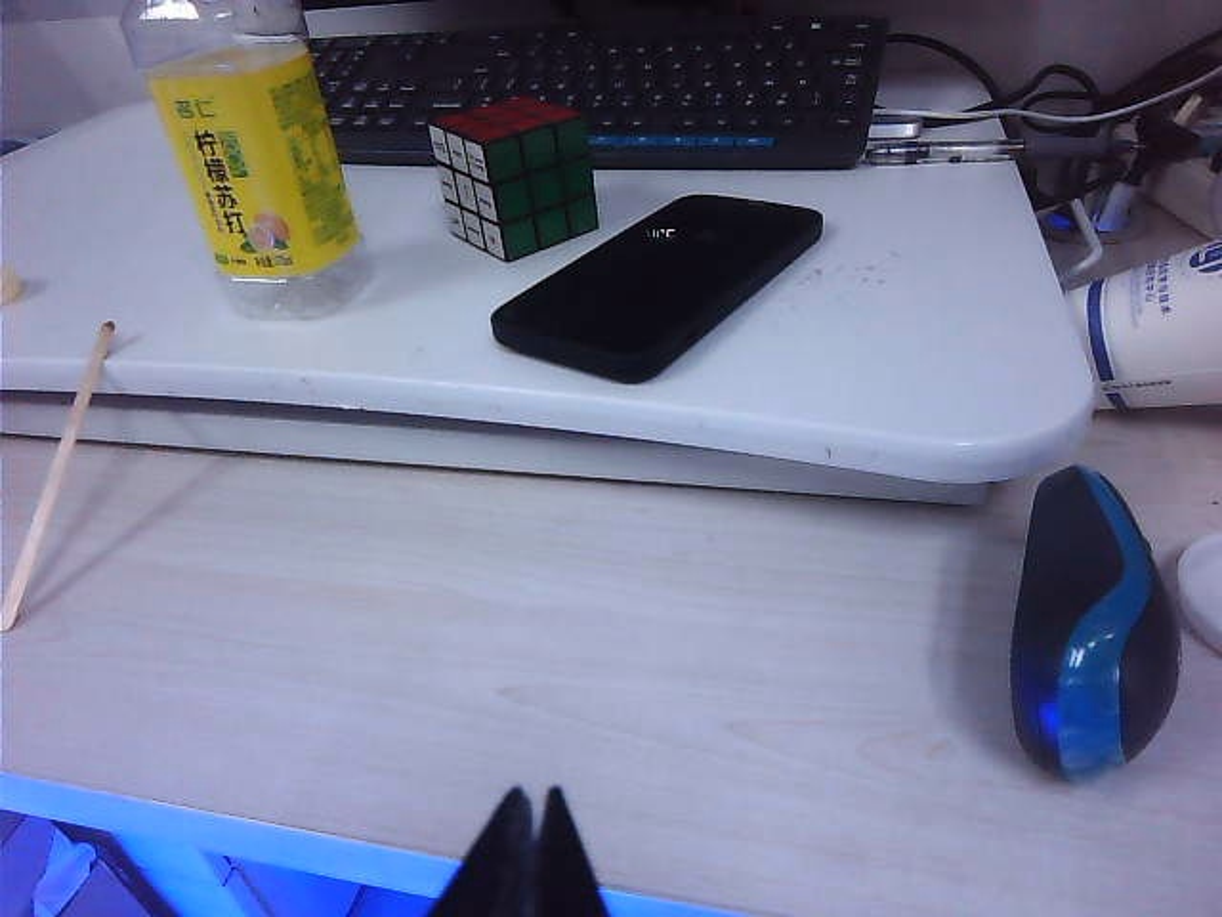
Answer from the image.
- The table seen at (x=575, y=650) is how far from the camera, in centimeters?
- 30.2 centimeters
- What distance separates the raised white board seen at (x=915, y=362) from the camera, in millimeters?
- 321 millimeters
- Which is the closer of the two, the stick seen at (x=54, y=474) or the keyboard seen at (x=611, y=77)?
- The stick
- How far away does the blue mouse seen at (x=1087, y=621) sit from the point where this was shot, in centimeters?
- 22.4 centimeters
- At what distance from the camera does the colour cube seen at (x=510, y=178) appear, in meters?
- 0.413 meters
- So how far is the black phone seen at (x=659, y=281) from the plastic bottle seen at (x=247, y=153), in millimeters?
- 176 millimeters
